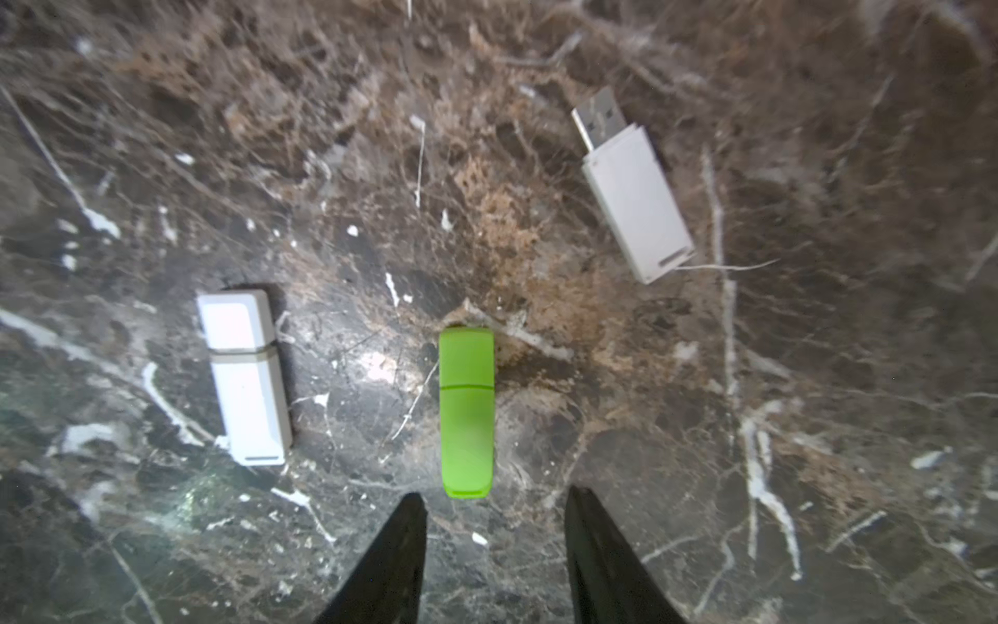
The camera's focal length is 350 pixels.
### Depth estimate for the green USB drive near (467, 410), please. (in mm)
118 mm.

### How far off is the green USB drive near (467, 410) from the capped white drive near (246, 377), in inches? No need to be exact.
3 in.

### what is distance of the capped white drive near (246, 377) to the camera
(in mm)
112 mm.

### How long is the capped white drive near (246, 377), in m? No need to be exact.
0.06 m.

